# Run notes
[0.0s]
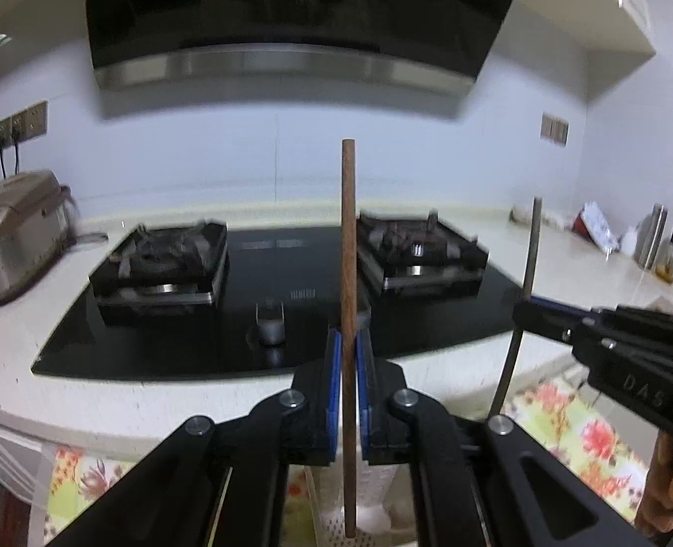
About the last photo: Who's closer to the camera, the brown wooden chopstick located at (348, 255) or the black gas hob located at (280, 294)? brown wooden chopstick
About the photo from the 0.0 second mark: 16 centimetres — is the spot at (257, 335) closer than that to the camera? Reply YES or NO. NO
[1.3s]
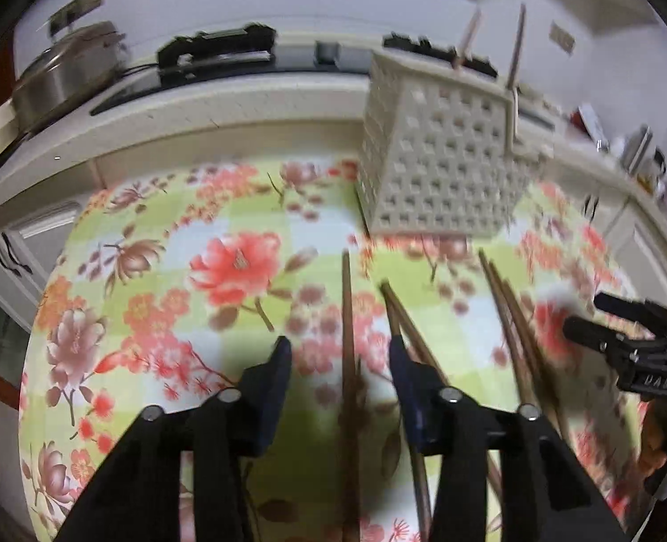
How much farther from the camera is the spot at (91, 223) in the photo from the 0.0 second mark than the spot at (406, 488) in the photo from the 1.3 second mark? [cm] 50.9
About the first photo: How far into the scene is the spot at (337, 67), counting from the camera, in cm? 55.2
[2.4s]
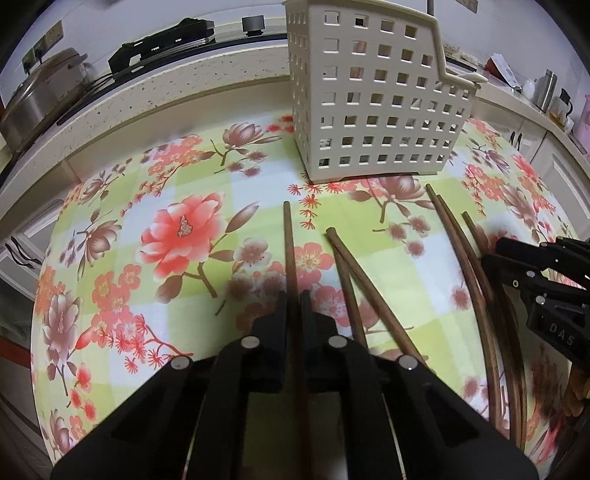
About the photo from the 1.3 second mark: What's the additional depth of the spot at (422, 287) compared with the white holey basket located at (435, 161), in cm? 3.1
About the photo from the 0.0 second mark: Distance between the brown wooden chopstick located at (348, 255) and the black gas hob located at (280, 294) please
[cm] 33.7
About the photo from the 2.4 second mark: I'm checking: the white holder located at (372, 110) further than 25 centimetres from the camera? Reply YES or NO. NO
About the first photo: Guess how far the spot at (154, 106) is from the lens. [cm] 55.6
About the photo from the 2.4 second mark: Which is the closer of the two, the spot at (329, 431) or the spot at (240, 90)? spot at (329, 431)
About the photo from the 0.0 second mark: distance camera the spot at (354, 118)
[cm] 69.6
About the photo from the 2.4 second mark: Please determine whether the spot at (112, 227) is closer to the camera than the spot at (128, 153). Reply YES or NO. YES
